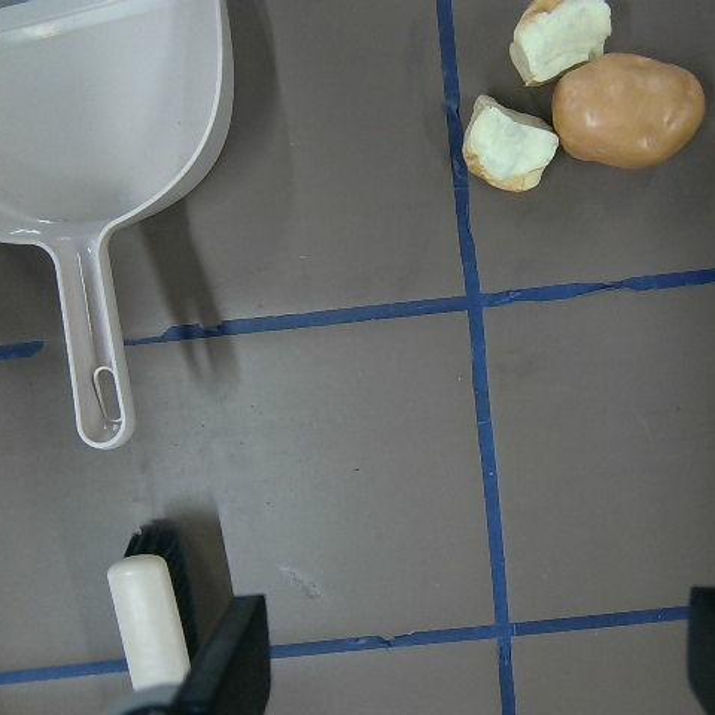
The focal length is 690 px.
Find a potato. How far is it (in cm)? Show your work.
Pixel: (629, 110)
Endpoints: (553, 110), (703, 110)
Span in the image = 703 − 553 = 150 px
Actual span ≈ 9.2 cm
Distance = focal length × actual span / span in the image = 690 × 9.2 / 150 = 42.3 cm
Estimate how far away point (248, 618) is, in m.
0.133
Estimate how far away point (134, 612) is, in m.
0.446
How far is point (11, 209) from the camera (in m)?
0.466
